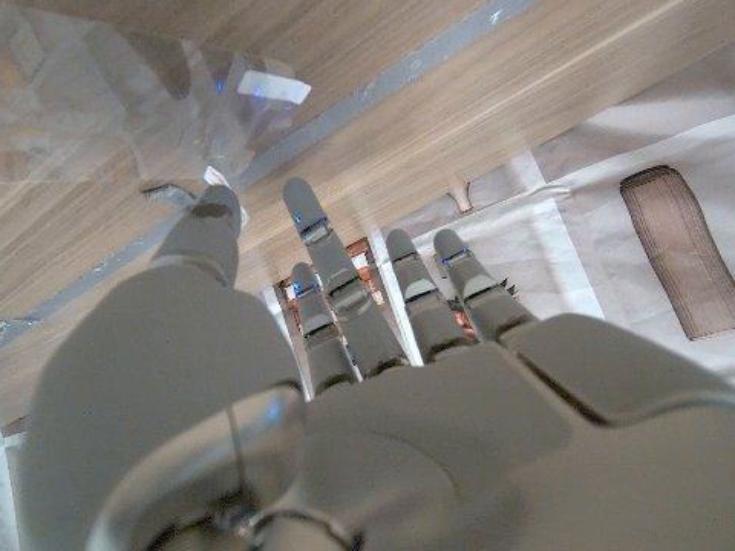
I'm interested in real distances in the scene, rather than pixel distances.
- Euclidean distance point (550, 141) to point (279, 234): 316 mm
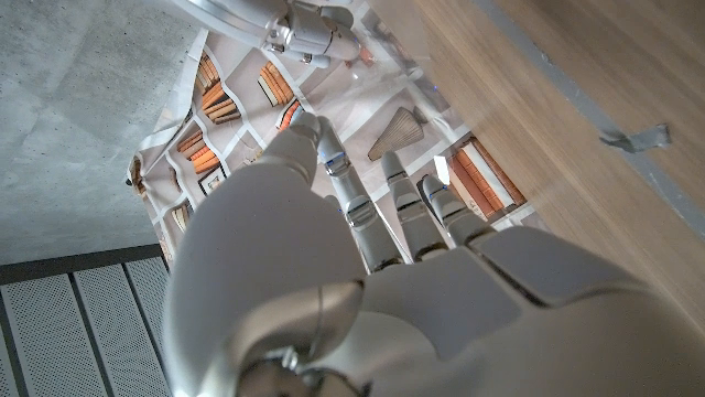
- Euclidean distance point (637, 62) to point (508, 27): 98 mm
